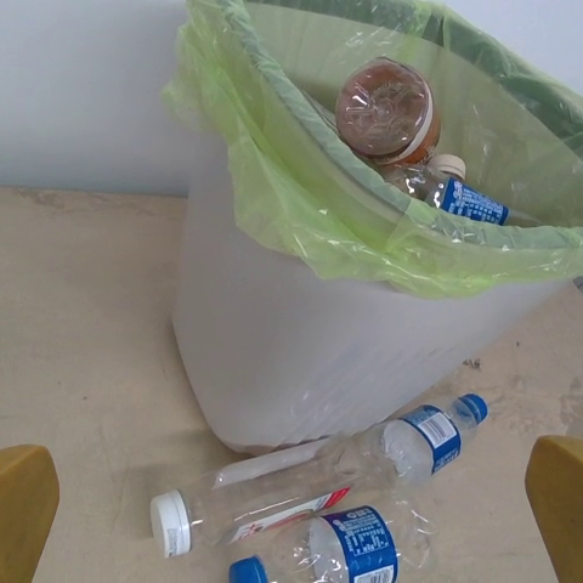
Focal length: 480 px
Would light from a torch held at the white cap at x=170, y=521 have to travel right or left across the picture to reach the blue-capped short bottle at x=378, y=543?
[A] left
[B] right
=> [B]
Should a hand pushing the blue-capped short bottle at x=378, y=543 toward the gripper rest on its right side, camera's view?
[A] yes
[B] no
=> [A]
From the point of view of a person staring straight into this camera, is the white cap at x=170, y=521 toward their left or right?
[A] right
[B] left
=> [A]
